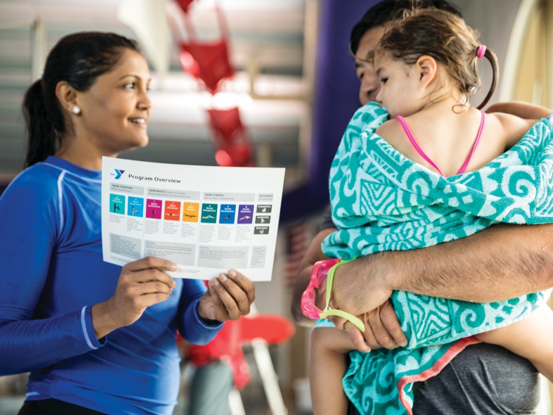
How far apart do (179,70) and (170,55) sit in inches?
21.2

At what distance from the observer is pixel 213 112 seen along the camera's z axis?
643cm

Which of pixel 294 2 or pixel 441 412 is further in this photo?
pixel 294 2

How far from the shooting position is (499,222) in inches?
49.2

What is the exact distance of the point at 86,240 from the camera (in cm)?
157

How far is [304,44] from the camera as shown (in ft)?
25.5

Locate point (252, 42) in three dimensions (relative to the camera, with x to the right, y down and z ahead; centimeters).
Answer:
(-29, -199, 792)

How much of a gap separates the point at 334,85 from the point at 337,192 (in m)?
4.24

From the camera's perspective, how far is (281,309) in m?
15.1

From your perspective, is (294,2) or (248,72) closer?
(294,2)

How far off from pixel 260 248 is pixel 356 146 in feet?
0.99

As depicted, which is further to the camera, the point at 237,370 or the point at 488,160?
the point at 237,370

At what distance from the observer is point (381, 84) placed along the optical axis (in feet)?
4.71

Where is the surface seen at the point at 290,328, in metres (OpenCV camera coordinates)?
(0.14, 1.20, 6.53)

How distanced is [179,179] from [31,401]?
63 centimetres

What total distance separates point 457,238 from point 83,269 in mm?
865

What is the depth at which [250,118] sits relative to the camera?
10471 mm

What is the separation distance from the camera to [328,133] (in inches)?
266

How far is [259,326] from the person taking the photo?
6.25m

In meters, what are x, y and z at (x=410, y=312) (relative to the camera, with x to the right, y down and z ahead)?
(0.26, 0.20, 1.26)

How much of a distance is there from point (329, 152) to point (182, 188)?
5971 millimetres

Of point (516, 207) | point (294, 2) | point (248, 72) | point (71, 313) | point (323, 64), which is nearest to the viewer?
point (516, 207)

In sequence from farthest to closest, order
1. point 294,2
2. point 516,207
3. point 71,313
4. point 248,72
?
1. point 248,72
2. point 294,2
3. point 71,313
4. point 516,207
